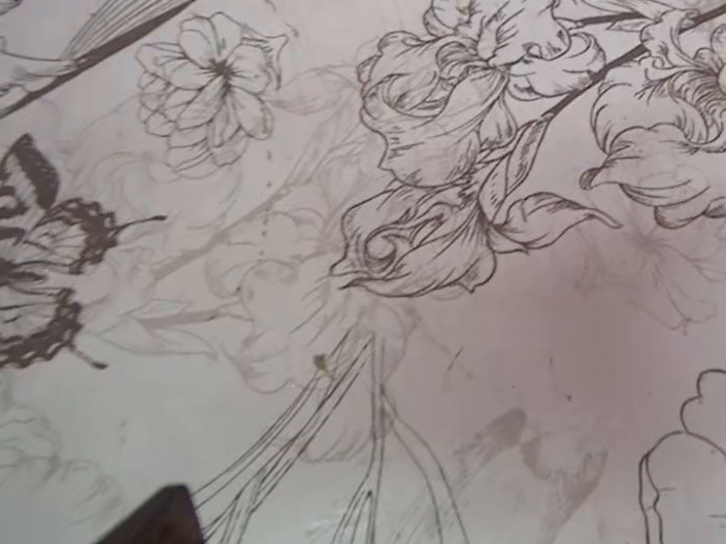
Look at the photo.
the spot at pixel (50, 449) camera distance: 24.0 cm.
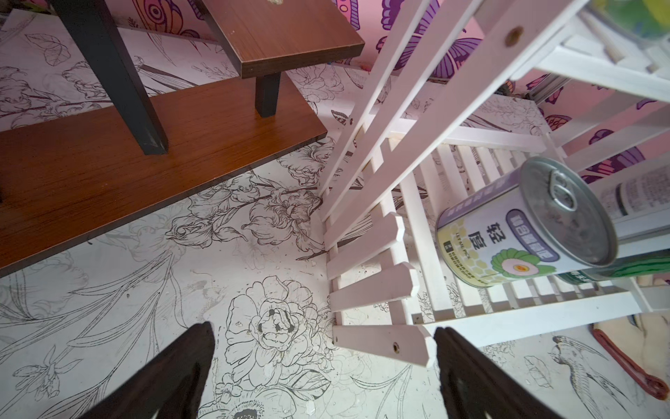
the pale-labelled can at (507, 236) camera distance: 15.8 cm.
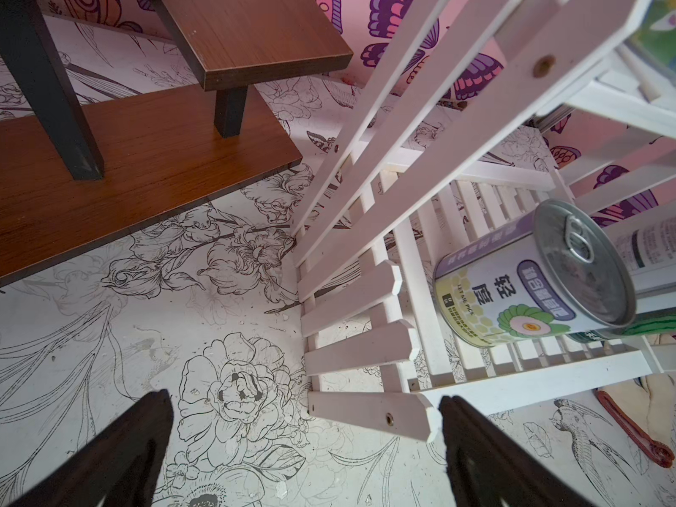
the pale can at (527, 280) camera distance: 17.5 cm.
